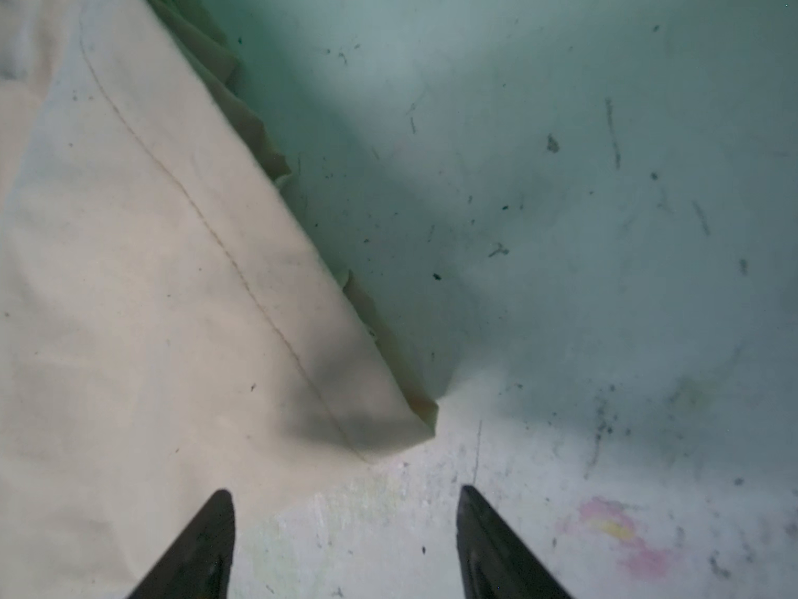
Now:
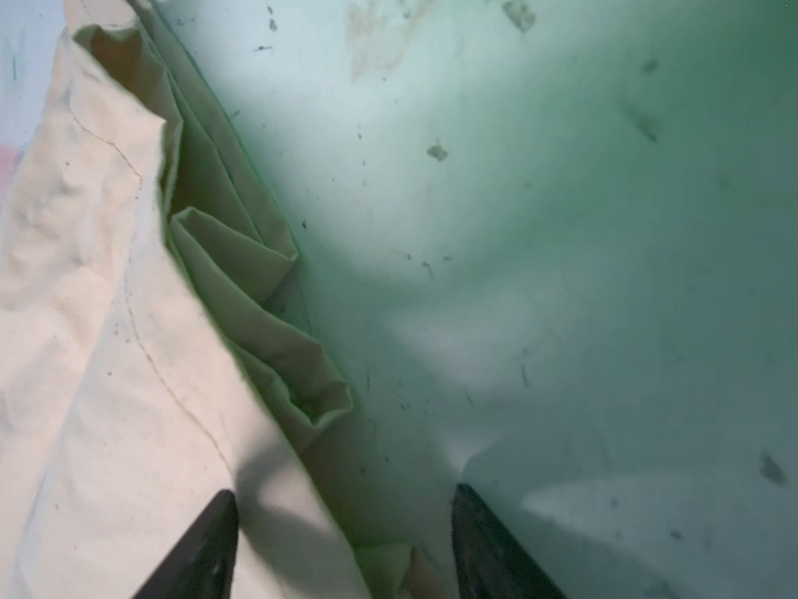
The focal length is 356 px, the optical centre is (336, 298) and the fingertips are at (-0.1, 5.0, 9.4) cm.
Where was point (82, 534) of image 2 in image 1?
[43, 338]
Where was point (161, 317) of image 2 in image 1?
[129, 59]
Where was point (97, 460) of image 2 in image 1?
[57, 246]
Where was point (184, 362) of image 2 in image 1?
[154, 101]
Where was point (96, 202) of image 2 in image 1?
[36, 10]
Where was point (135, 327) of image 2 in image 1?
[99, 81]
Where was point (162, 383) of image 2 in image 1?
[130, 132]
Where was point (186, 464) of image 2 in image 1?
[156, 225]
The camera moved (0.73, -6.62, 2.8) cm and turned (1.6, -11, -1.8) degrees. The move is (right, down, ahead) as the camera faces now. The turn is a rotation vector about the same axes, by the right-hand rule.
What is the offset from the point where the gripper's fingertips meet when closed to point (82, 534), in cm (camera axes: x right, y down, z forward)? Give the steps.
In image 1: (43, 338)
Lens distortion: small
With the camera's turn undone = (43, 338) rotated by (-1.6, 11, 1.8) degrees = (141, 335)
Shift in y = 335 - 534 = -199 px
Pixels from centre = 335 - 298 = 37 px
Depth = (focal length · move down - pixels from centre · move ahead) / shift = (356 · (-6.62) - 37 · 2.8) / (-199) = (-2356.72 - 103.6) / (-199) = -2460.32 / (-199) = 12.4 cm
Right of the camera ≈ -8.9 cm
Down from the camera ≈ 7.7 cm
From the fingertips = (right, down, depth) - fingertips = (-8.9, 7.7, 12.4) - (-0.1, 5.0, 9.4) = (-8.8, 2.7, 3.0) cm
Would the fingertips close on that exact spot? no
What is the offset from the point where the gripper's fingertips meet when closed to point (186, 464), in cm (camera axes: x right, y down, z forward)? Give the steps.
In image 1: (156, 225)
Lens distortion: small
With the camera's turn undone = (156, 225) rotated by (-1.6, 11, 1.8) degrees = (238, 236)
Shift in y = 236 - 464 = -228 px
Pixels from centre = 236 - 298 = -62 px
Depth = (focal length · move down - pixels from centre · move ahead) / shift = (356 · (-6.62) - (-62) · 2.8) / (-228) = (-2356.72 - (-173.6)) / (-228) = -2183.12 / (-228) = 9.6 cm
Right of the camera ≈ -4.1 cm
Down from the camera ≈ 4.2 cm
From the fingertips = (right, down, depth) - fingertips = (-4.1, 4.2, 9.6) - (-0.1, 5.0, 9.4) = (-4.0, -0.8, 0.2) cm
Would the fingertips close on that exact spot? maybe
